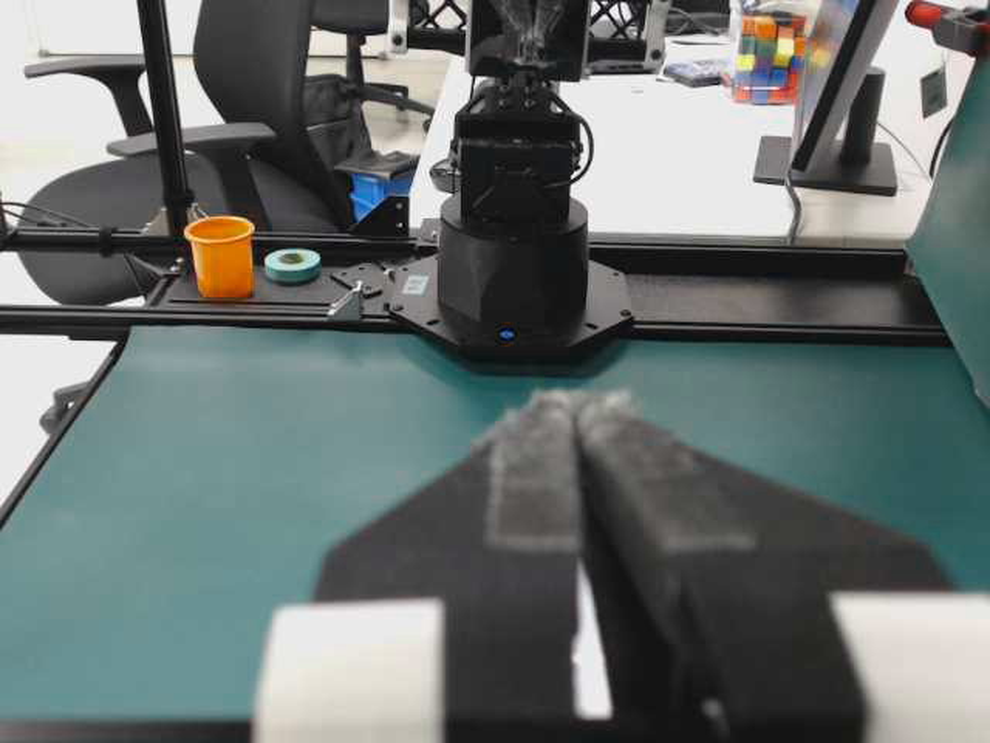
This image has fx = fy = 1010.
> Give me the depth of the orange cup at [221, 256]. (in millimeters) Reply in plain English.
Approximately 856 mm.
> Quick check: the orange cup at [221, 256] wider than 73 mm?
Nope.
